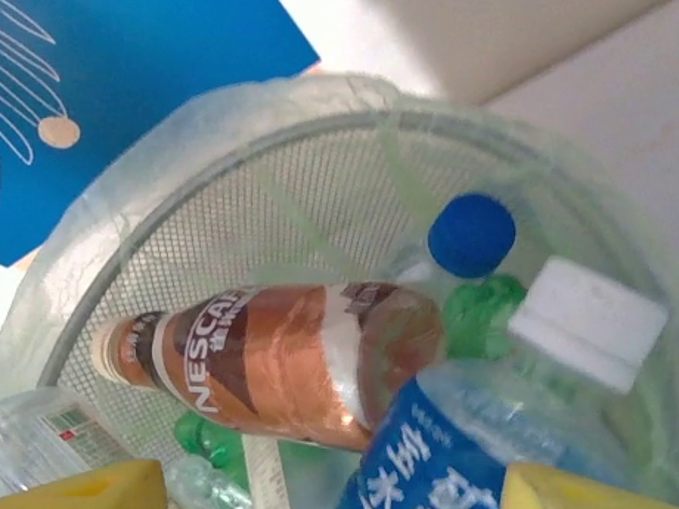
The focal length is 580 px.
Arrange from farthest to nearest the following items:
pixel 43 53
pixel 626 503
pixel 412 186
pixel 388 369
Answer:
pixel 43 53 → pixel 412 186 → pixel 388 369 → pixel 626 503

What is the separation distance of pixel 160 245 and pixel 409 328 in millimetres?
157

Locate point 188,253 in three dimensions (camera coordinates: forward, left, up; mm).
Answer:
(290, 76, 1)

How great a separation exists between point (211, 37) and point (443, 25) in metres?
0.20

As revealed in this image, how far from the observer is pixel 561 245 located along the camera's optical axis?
193 millimetres

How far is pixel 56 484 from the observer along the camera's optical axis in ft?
0.26

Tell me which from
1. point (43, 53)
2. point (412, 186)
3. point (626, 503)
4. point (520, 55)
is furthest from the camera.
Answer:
point (520, 55)

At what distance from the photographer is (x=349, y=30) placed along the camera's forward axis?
50.3cm

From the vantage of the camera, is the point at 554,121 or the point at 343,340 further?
the point at 554,121

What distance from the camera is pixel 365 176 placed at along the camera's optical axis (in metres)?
0.26

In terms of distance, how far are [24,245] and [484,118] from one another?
0.56 meters

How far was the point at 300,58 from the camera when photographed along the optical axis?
1.687ft

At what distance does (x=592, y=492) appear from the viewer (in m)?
0.08

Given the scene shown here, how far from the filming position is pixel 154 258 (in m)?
0.28

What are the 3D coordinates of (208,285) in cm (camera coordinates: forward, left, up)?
(30.5, 6.9, -1.7)

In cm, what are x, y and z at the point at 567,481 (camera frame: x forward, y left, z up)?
(8.3, -3.3, -3.3)

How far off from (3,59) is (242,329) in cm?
39.0

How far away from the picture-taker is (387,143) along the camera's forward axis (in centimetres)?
23.5

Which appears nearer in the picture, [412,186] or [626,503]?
[626,503]

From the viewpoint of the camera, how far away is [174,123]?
0.883ft

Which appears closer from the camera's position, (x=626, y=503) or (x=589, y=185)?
(x=626, y=503)

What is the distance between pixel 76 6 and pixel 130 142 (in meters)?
0.13

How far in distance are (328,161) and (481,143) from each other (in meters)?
0.08
